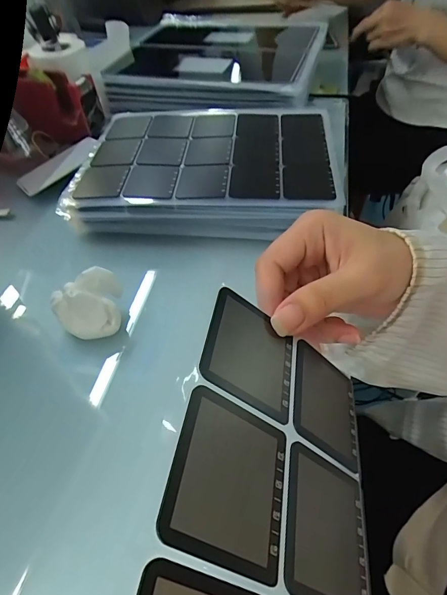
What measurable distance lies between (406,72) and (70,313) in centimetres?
98.8

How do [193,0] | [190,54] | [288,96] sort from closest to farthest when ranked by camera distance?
[288,96] → [190,54] → [193,0]

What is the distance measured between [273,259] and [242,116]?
32.9 centimetres

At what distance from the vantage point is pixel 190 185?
0.383 m

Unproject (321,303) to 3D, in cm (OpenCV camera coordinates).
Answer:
(5.2, 0.3, 20.4)

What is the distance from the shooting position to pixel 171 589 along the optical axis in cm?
11.1

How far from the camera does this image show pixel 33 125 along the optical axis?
21.01 inches

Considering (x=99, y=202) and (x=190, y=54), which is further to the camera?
(x=190, y=54)

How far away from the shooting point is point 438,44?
0.837 m

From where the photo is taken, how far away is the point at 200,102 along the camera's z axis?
56.6cm

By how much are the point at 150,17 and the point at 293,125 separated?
28.76 inches

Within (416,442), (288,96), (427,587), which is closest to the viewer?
(427,587)

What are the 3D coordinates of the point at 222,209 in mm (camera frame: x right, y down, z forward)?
(-1, -85, 371)

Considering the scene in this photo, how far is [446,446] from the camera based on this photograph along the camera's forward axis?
12.14 inches

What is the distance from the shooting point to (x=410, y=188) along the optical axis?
0.825 m

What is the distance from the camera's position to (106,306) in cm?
31.7

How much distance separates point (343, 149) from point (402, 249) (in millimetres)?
388

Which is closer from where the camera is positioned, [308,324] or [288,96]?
[308,324]

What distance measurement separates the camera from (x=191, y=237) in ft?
1.301

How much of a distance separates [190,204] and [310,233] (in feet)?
0.588

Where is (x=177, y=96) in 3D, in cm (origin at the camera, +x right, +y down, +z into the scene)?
(-6.9, -29.8, 57.2)

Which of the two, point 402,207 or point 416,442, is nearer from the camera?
point 416,442
